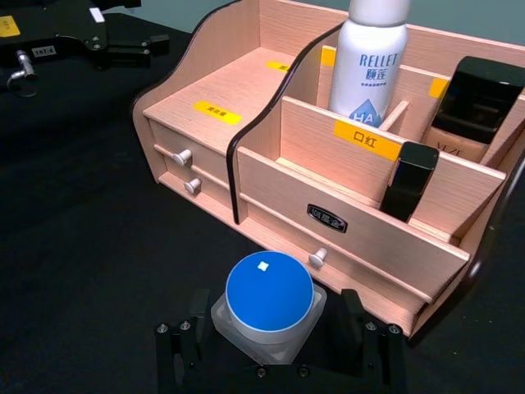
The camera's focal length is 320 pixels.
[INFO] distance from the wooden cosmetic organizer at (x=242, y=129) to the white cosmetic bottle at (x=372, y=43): 103mm
